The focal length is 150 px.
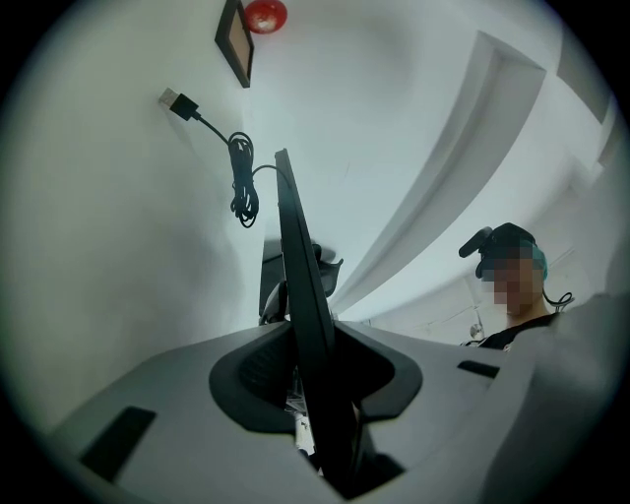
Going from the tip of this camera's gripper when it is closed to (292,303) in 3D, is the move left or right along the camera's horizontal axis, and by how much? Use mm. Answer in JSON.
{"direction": "left", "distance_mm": 25}

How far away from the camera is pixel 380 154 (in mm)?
405

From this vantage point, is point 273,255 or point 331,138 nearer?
point 331,138

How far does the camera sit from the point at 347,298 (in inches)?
68.19

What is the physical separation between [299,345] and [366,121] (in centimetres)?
50.4

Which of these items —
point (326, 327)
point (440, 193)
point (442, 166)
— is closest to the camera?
point (326, 327)

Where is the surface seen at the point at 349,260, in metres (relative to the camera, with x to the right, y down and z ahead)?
(0.232, 0.067, 0.992)

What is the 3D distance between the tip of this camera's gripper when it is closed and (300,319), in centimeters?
2.2

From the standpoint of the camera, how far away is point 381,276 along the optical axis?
1109 millimetres

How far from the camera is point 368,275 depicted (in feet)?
4.162

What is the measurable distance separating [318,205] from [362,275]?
890 mm

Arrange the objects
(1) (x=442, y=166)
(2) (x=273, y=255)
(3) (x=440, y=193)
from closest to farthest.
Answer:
(1) (x=442, y=166)
(3) (x=440, y=193)
(2) (x=273, y=255)

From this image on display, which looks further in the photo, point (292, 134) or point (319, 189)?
point (319, 189)

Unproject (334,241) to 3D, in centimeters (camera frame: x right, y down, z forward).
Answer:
(9.9, -4.8, 78.9)

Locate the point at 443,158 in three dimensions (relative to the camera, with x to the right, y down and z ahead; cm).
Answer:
(47.5, -34.1, 39.8)

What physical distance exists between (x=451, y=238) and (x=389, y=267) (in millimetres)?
489

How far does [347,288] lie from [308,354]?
1.550 m

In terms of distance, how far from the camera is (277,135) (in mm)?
340

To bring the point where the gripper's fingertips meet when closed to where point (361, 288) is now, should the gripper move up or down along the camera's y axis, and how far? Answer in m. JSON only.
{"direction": "down", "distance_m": 0.329}

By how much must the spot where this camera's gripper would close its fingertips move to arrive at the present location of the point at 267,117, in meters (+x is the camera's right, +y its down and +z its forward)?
(-0.131, -0.393, 0.184)

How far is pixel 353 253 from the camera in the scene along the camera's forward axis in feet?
3.013

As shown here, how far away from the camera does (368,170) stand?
0.457 meters

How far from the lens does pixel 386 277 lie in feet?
3.408

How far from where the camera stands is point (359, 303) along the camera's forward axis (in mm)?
1540

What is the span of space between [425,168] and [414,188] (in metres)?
0.094

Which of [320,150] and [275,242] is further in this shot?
[275,242]

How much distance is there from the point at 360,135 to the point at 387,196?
279mm
